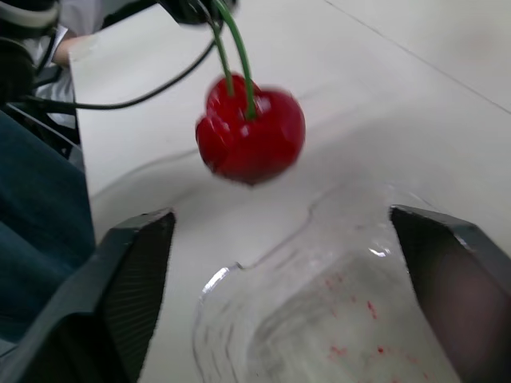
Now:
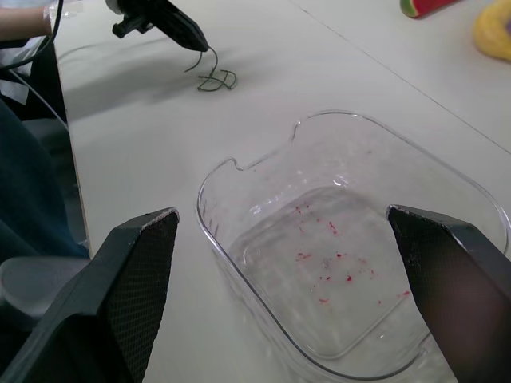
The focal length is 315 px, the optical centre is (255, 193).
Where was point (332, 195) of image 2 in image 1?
[368, 266]
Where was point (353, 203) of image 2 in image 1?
[396, 275]
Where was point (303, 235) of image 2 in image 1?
[336, 321]
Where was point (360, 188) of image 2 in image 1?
hidden
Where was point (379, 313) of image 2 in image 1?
out of view
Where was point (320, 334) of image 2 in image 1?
out of view
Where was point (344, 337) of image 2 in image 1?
out of view
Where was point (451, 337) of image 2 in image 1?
on the gripper
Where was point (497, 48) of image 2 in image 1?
out of view
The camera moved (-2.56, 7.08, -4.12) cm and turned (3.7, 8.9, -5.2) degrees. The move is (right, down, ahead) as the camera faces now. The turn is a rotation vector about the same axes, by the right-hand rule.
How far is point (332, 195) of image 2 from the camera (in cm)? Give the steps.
Same point in image 1: (368, 266)
Lens distortion: small
Corrected for the turn = (368, 266) rotated by (-3.7, -8.9, 5.2) degrees = (309, 292)
Shift in y = 292 - 195 = 97 px
Pixels from centre = 292 - 193 = 99 px
Depth = (focal length * move down - pixels from centre * move ahead) / shift = (315 * 7.08 - 99 * (-4.12)) / 97 = (2230.2 - (-407.88)) / 97 = 2638.08 / 97 = 27.2 cm
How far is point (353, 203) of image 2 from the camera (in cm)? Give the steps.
Same point in image 1: (396, 275)
Lens distortion: small
Corrected for the turn = (396, 275) rotated by (-3.7, -8.9, 5.2) degrees = (334, 302)
Shift in y = 302 - 203 = 99 px
Pixels from centre = 302 - 193 = 109 px
Depth = (focal length * move down - pixels from centre * move ahead) / shift = (315 * 7.08 - 109 * (-4.12)) / 99 = (2230.2 - (-449.08)) / 99 = 2679.28 / 99 = 27.1 cm
